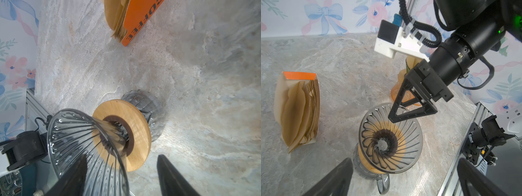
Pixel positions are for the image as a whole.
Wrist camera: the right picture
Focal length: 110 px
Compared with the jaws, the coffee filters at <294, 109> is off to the left.
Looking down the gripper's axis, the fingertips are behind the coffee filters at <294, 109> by 5.7 in.
